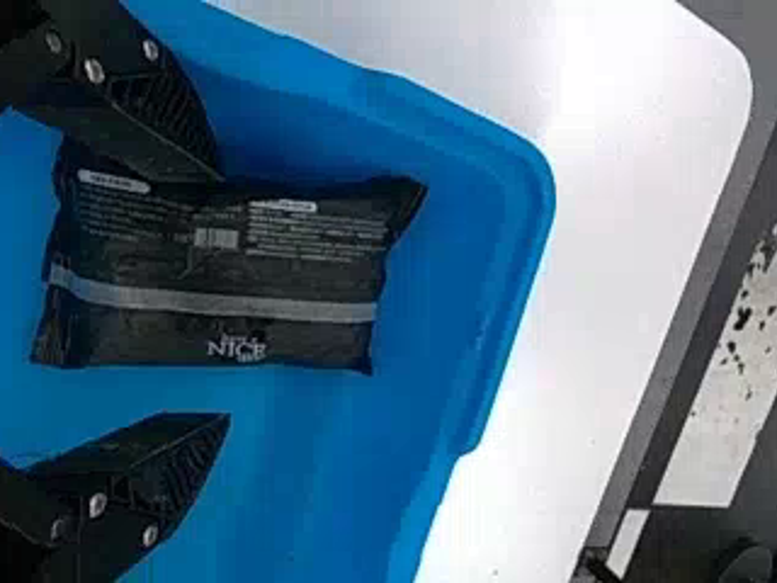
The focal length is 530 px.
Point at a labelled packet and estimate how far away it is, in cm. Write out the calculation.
Location: (205, 273)
Edges: (48, 252), (381, 289)
Span in pixels = √((381 - 48)² + (289 - 252)²) = 335 px
Physical span ≈ 12.0 cm
Depth = focal length · physical span / span in pixels = 530 · 12.0 / 335 = 19.0 cm
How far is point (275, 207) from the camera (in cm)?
18.6
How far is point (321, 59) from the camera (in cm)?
15.3
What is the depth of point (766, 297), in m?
1.607
